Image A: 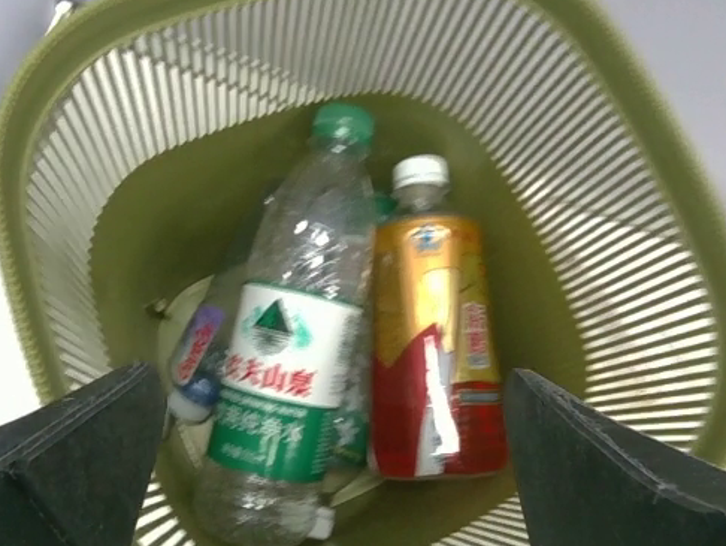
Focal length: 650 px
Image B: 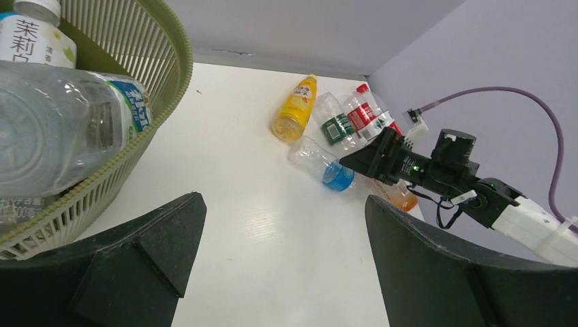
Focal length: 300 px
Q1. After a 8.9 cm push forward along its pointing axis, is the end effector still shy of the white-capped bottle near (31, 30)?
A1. yes

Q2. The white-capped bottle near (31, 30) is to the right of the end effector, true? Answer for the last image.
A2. no

